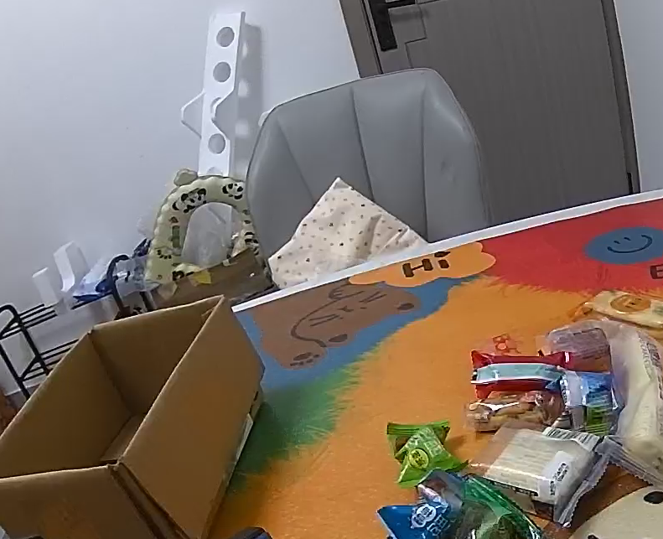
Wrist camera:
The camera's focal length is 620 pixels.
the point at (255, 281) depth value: 1.9 m
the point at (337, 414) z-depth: 0.5 m
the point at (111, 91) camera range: 2.0 m
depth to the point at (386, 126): 1.2 m
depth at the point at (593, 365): 0.4 m
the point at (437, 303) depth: 0.6 m
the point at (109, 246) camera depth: 2.3 m
